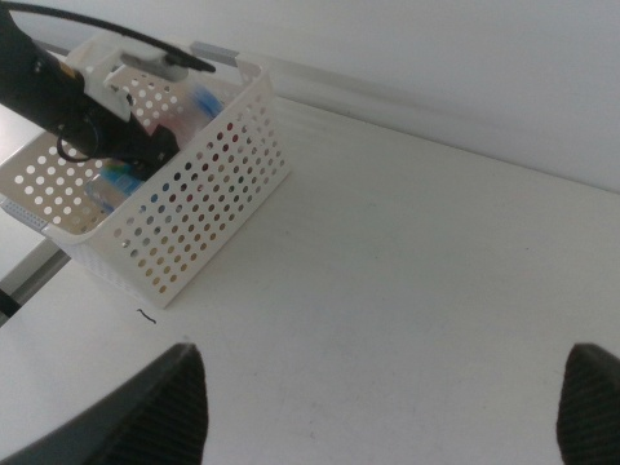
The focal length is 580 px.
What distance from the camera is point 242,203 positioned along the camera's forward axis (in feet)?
2.141

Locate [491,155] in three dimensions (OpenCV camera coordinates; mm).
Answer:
(209, -89, 661)

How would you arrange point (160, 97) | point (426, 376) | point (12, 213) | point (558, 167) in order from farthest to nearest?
1. point (160, 97)
2. point (558, 167)
3. point (12, 213)
4. point (426, 376)

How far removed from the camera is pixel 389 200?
63.5 cm

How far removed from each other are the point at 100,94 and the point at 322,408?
33.0 cm

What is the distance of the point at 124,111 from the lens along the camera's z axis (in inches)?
21.13

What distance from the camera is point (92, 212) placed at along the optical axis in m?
0.709

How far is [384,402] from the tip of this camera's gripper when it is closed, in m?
0.402

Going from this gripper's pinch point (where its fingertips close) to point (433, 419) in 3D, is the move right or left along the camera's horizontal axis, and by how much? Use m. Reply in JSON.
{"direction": "right", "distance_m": 0.088}

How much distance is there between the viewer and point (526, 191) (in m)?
0.600

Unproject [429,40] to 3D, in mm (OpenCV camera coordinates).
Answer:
(121, -195, 588)

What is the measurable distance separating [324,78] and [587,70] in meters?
0.327

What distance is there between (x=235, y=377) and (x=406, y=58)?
1.227 ft

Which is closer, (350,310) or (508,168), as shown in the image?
(350,310)

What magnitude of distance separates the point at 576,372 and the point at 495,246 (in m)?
0.481

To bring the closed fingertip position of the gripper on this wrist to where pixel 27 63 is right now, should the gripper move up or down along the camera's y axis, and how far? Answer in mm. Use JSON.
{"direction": "up", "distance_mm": 157}

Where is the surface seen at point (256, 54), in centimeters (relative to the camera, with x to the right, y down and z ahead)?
(-7.1, -23.7, 78.8)

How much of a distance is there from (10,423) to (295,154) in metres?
0.408

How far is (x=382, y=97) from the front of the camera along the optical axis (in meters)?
0.699

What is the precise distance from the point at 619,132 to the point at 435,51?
196mm

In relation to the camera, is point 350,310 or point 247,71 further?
point 247,71

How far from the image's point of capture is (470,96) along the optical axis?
0.612 meters

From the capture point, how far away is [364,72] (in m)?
0.684

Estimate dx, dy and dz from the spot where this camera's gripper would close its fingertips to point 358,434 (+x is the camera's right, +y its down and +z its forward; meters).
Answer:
(0.026, 0.138, 0.372)

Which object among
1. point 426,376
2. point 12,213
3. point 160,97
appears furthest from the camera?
point 160,97

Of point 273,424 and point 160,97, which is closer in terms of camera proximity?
point 273,424

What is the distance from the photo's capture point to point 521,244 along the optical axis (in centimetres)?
56.3
